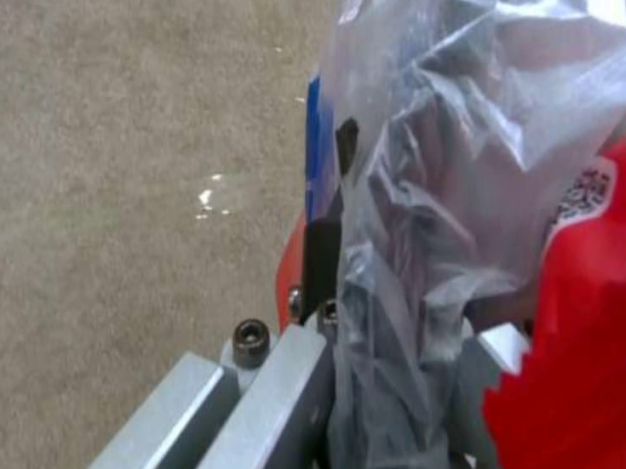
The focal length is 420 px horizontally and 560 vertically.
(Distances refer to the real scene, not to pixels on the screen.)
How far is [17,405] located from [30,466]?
0.042 m

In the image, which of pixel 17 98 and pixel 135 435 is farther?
pixel 17 98

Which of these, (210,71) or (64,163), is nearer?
(64,163)

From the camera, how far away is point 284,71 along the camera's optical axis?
0.631m

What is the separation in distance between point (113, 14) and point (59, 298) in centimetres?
31.0

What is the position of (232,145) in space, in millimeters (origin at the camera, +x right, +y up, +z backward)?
(-105, 88, -552)

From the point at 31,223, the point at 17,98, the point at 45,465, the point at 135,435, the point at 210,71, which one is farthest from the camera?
the point at 210,71

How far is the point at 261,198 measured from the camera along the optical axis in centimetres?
53.8

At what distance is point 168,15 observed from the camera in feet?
1.959

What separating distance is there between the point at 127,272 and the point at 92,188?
88 mm

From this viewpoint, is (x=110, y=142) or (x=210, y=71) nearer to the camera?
(x=110, y=142)

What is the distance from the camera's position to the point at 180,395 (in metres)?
0.080

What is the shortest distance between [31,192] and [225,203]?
20.5 centimetres

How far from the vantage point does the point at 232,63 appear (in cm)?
60.3

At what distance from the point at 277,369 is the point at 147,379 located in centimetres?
38.3

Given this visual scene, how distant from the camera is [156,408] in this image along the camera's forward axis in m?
0.077

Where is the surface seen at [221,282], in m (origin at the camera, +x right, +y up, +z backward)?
(-0.104, -0.040, -0.483)

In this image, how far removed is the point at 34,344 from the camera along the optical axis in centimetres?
40.2

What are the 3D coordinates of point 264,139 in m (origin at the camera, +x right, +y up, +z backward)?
(-0.066, 0.099, -0.574)

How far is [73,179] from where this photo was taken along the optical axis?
1.541 feet

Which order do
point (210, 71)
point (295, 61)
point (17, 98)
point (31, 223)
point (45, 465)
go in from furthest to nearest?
1. point (295, 61)
2. point (210, 71)
3. point (17, 98)
4. point (31, 223)
5. point (45, 465)

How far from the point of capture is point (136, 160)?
1.646 feet

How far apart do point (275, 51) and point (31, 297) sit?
406 mm
